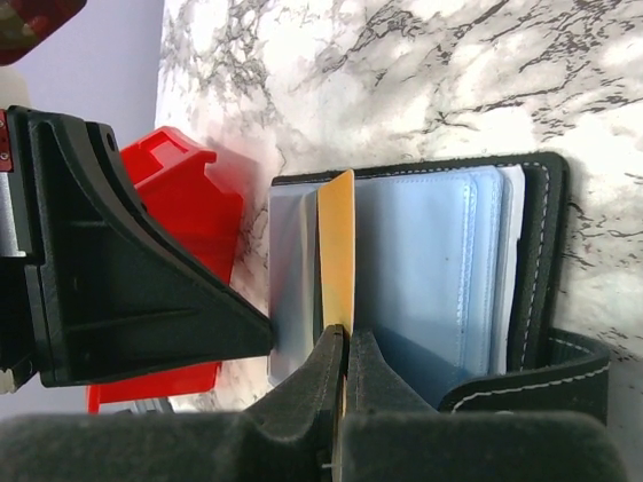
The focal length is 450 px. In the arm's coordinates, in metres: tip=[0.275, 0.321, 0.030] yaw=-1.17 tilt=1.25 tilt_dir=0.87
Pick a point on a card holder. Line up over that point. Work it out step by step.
Card holder: pixel (556, 366)
Where the gripper would land: (394, 336)
Error right in the image ≈ 0.073 m
Error up in the image ≈ -0.007 m
Image right, in the arm's axes = (cos(yaw), sin(yaw)) = (cos(-1.17), sin(-1.17)) = (0.390, -0.921)
Image up, in the arm's axes = (-sin(yaw), cos(yaw)) = (0.921, 0.390)
Move = error right × image right + error up × image up = 0.073 × (0.390, -0.921) + (-0.007) × (0.921, 0.390) = (0.022, -0.070) m
New position = tip + move = (0.275, 0.321) + (0.022, -0.070) = (0.297, 0.251) m
Distance to move = √(0.022² + (-0.070)²) = 0.073 m
Already lined up (within 0.02 m)? 0.073 ≥ 0.02, so no
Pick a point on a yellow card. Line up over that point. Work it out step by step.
Yellow card: pixel (337, 229)
Where the gripper would land: (394, 336)
Error right in the image ≈ -0.003 m
Error up in the image ≈ 0.037 m
Image right, in the arm's axes = (cos(yaw), sin(yaw)) = (cos(-1.17), sin(-1.17)) = (0.390, -0.921)
Image up, in the arm's axes = (-sin(yaw), cos(yaw)) = (0.921, 0.390)
Move = error right × image right + error up × image up = -0.003 × (0.390, -0.921) + 0.037 × (0.921, 0.390) = (0.033, 0.017) m
New position = tip + move = (0.275, 0.321) + (0.033, 0.017) = (0.308, 0.338) m
Distance to move = √(0.033² + 0.017²) = 0.037 m
Already lined up (within 0.02 m)? 0.037 ≥ 0.02, so no
